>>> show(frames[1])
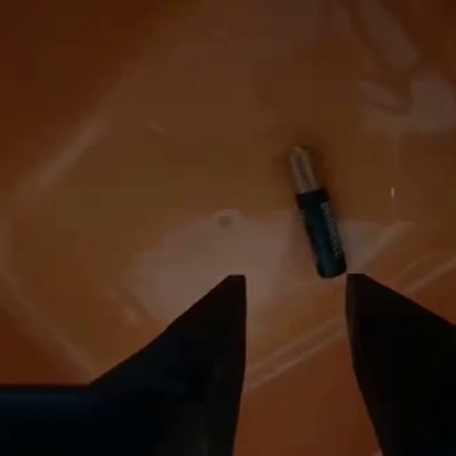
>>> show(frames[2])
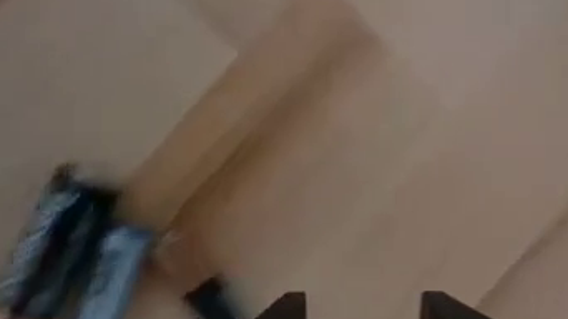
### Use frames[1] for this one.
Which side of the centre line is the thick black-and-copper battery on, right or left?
Right

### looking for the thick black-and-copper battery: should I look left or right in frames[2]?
Left

